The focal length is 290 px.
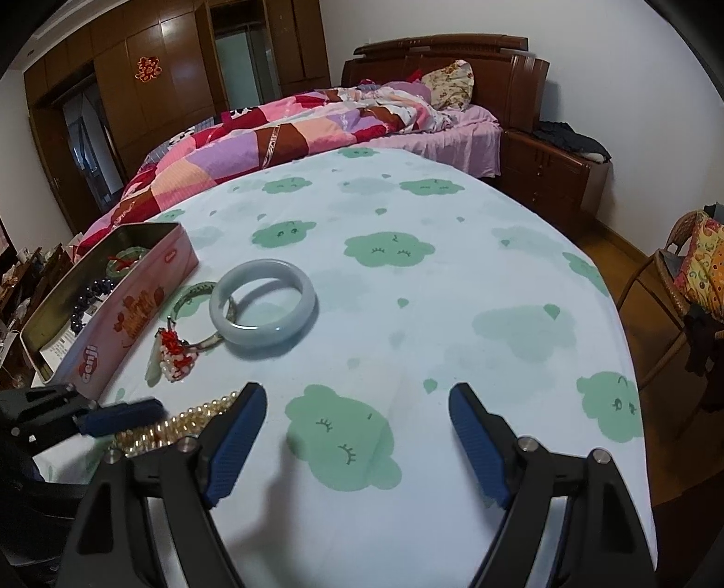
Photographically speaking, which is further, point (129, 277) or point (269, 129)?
point (269, 129)

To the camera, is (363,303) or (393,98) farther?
(393,98)

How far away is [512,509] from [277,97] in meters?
3.554

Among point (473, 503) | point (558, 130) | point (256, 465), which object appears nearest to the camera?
point (473, 503)

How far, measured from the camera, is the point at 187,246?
23.3 centimetres

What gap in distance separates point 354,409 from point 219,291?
11.9cm

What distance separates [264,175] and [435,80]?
61.04 inches

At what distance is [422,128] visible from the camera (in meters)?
1.082

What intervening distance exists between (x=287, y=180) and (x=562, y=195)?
129.4cm

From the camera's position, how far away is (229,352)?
6.51 inches

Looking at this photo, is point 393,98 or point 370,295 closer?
point 370,295

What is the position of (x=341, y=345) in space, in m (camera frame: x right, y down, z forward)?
(-0.012, 0.030, 0.162)

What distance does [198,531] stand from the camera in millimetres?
37

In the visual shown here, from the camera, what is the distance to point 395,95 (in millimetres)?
1164

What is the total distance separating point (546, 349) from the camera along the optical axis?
13.3cm

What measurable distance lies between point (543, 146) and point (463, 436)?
144.9 centimetres

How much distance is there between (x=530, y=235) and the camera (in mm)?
211

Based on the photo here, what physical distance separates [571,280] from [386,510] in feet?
0.625

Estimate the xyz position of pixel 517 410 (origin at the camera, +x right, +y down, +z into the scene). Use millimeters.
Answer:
(75, 55, 114)

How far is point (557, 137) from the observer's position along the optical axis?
1.004 m

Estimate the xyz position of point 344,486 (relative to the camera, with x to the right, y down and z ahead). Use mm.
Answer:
(-7, 83, 102)

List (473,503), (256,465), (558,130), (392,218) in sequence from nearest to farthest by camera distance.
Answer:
1. (473,503)
2. (256,465)
3. (392,218)
4. (558,130)

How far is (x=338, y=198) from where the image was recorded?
0.293m
